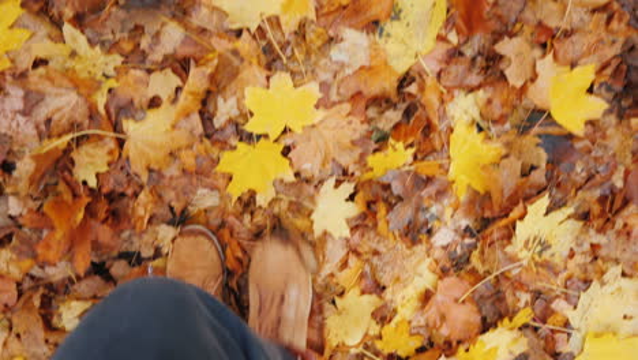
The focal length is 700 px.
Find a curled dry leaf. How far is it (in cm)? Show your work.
Location: (153, 139)
Opposite edges: (132, 169), (175, 108)
Span in pixels = √((175 - 132)² + (169 - 108)²) = 75 px
Real span ≈ 12.4 cm
Depth = focal length × real span / span in pixels = 700 × 12.4 / 75 = 115.7 cm
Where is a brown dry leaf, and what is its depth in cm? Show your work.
Location: (62, 224)
Opposite edges: (48, 262), (70, 191)
Span in pixels = √((70 - 48)² + (262 - 191)²) = 74 px
Real span ≈ 12.4 cm
Depth = focal length × real span / span in pixels = 700 × 12.4 / 74 = 117.3 cm
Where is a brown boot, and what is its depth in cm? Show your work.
Location: (280, 293)
Opposite edges: (271, 236), (286, 345)
Span in pixels = √((286 - 271)² + (345 - 236)²) = 110 px
Real span ≈ 19.5 cm
Depth = focal length × real span / span in pixels = 700 × 19.5 / 110 = 124.1 cm
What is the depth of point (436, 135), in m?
1.20
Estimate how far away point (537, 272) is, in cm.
124.8
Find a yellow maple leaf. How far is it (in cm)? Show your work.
Location: (78, 55)
Opposite edges: (33, 44), (120, 64)
Span in pixels = √((120 - 33)² + (64 - 44)²) = 89 px
Real span ≈ 14.5 cm
Depth = focal length × real span / span in pixels = 700 × 14.5 / 89 = 114.0 cm
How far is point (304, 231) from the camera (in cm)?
122.6
